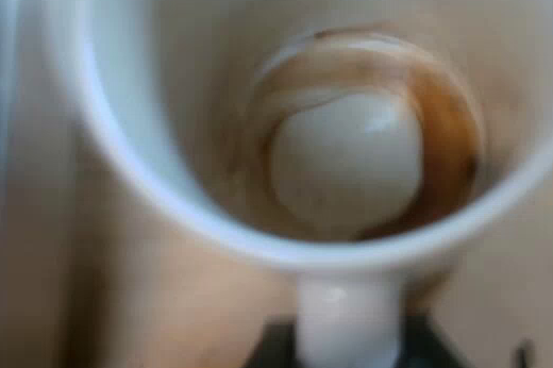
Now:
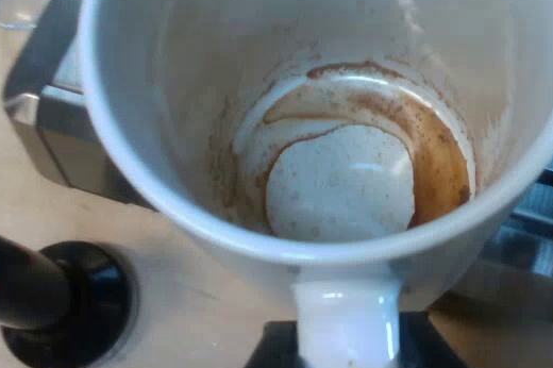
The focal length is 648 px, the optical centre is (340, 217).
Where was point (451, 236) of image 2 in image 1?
moved
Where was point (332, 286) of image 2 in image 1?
moved
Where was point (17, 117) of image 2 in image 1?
out of view
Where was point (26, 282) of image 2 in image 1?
out of view
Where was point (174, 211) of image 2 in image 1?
moved
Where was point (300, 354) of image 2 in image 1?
moved
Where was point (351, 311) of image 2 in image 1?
moved
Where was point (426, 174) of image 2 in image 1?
moved
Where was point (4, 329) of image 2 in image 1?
out of view
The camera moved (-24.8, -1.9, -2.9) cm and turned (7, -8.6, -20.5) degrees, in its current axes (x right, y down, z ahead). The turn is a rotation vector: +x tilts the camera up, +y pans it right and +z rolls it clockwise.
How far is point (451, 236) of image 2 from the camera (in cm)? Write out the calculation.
Match in image 1: it moved, so can't triangulate
Depth: about 8.8 cm
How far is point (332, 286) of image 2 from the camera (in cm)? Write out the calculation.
Match in image 1: it moved, so can't triangulate
Depth: about 9.9 cm
